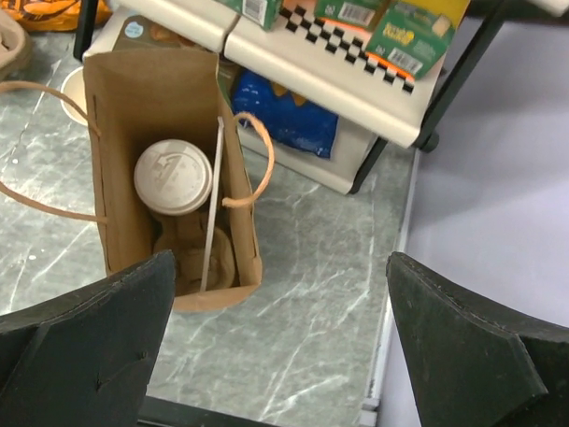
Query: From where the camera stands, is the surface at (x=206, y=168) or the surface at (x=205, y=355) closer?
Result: surface at (x=206, y=168)
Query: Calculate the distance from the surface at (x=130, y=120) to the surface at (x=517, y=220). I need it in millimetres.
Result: 461
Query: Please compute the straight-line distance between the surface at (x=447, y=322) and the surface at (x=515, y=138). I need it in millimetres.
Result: 478
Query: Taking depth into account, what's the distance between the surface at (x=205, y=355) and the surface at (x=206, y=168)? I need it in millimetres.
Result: 269
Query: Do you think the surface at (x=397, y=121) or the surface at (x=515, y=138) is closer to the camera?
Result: surface at (x=397, y=121)
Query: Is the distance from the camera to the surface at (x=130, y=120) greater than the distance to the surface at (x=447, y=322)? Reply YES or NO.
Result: YES
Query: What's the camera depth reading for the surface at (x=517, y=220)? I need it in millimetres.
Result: 427
